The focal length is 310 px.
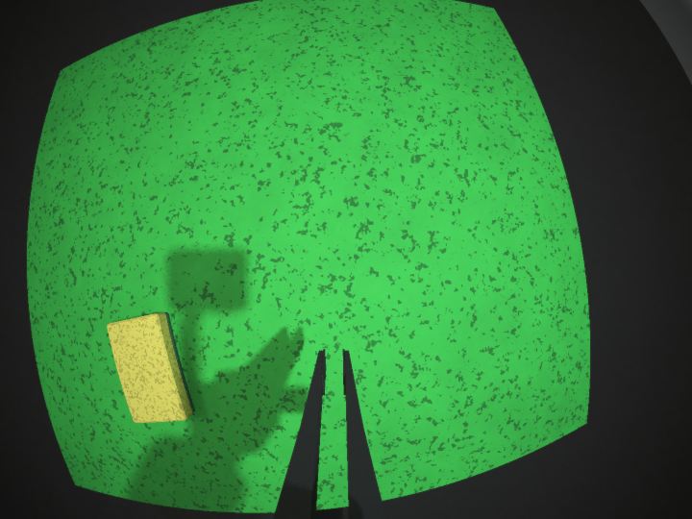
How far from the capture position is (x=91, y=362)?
251 millimetres

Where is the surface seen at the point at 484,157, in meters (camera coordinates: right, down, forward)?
(0.155, -0.114, 0.306)

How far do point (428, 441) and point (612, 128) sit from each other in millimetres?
1845

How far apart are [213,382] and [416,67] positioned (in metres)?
0.411

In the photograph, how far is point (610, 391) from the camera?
974 mm

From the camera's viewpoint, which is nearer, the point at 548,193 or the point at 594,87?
the point at 548,193

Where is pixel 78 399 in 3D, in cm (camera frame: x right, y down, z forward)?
(-32.5, 17.0, 24.4)

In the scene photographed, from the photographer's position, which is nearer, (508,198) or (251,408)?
(251,408)

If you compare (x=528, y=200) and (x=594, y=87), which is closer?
(x=528, y=200)

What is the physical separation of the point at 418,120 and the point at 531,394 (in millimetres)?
334

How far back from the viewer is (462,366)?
0.925ft

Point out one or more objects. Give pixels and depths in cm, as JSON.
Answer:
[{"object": "sponge", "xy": [150, 369], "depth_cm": 23.5}]

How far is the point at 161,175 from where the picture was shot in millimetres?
278

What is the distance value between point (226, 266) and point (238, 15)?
0.337m

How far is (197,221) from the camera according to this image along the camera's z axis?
276mm

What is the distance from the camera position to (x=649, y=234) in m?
1.074

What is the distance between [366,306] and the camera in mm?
281

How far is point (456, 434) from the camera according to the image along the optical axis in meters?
0.275
